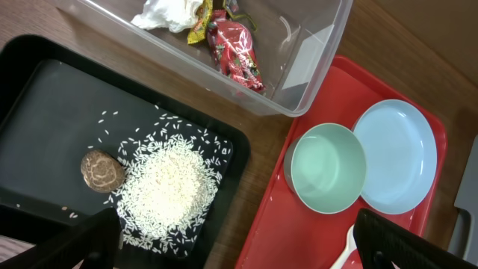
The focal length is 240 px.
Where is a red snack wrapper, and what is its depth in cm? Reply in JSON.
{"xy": [229, 37], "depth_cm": 29.9}
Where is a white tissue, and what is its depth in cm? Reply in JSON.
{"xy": [166, 13], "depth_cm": 28.6}
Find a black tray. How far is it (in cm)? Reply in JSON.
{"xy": [47, 137], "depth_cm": 26.7}
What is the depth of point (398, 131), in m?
0.415
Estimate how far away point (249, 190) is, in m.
0.336
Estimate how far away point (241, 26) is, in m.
0.297
